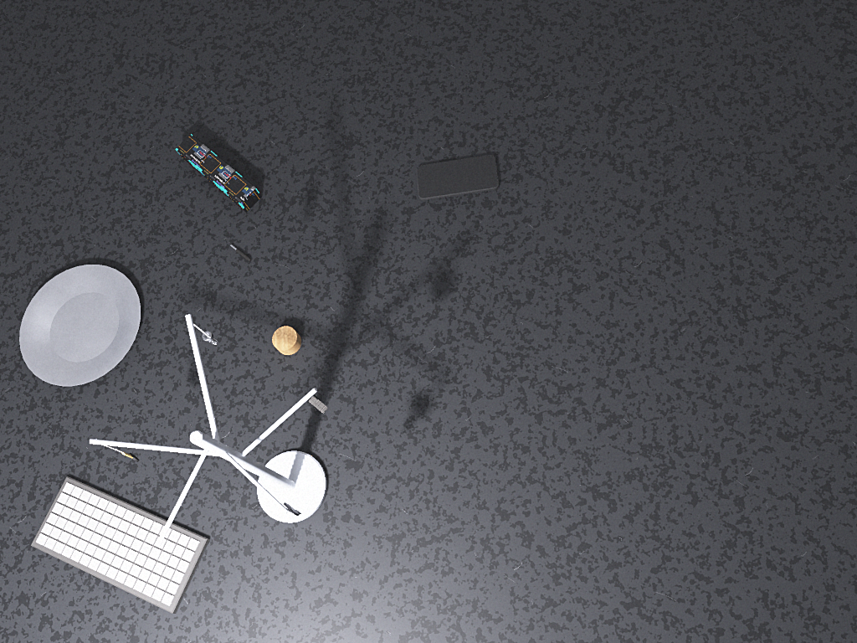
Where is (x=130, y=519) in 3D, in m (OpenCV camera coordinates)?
(-0.518, 0.344, 1.440)

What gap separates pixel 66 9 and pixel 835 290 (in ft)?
5.695

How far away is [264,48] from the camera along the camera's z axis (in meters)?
1.775

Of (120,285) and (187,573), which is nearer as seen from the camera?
(187,573)

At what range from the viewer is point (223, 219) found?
1.642 meters

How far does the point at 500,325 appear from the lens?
147.3cm

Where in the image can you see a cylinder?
[286,340]

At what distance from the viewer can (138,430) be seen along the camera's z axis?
151.4 centimetres

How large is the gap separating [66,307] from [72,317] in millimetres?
27

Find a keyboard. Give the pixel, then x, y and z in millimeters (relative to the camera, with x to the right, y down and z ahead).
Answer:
[120,544], at (-531, 385, 1430)

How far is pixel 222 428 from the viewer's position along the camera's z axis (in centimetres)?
148.9

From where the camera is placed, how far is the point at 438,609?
132.3cm

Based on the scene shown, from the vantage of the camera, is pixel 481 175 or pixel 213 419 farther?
pixel 481 175

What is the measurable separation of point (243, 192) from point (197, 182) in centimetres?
13.7

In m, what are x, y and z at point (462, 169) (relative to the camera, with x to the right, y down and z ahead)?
(0.065, -0.291, 1.586)

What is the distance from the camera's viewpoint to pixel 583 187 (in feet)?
5.054

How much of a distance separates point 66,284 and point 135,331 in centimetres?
19.8

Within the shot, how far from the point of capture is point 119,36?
1853 millimetres

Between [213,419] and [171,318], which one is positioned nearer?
[213,419]
